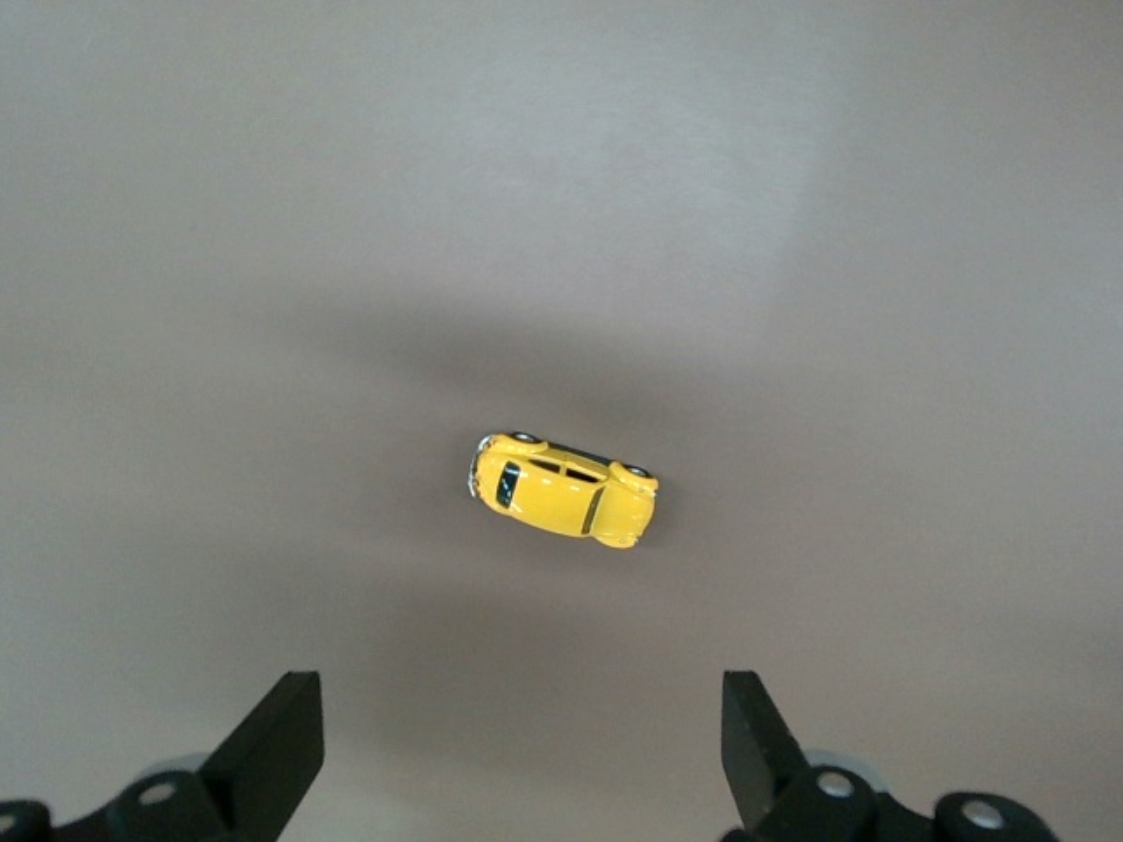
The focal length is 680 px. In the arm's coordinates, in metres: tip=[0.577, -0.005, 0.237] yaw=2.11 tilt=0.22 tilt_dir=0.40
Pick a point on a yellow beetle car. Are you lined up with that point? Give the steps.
Yellow beetle car: at (564, 490)
Where the gripper would land: (560, 410)
Error right in the image ≈ 0.002 m
Error up in the image ≈ -0.035 m
Image right, in the arm's axes = (cos(yaw), sin(yaw)) = (cos(2.11), sin(2.11)) = (-0.513, 0.858)
Image up, in the arm's axes = (-sin(yaw), cos(yaw)) = (-0.858, -0.513)
Move = error right × image right + error up × image up = 0.002 × (-0.513, 0.858) + (-0.035) × (-0.858, -0.513) = (0.029, 0.020) m
Target = tip + move = (0.577, -0.005) + (0.029, 0.020) = (0.606, 0.015) m
Distance to move = √(0.029² + 0.020²) = 0.035 m
Lined up (within 0.02 m)? 0.035 ≥ 0.02, so no
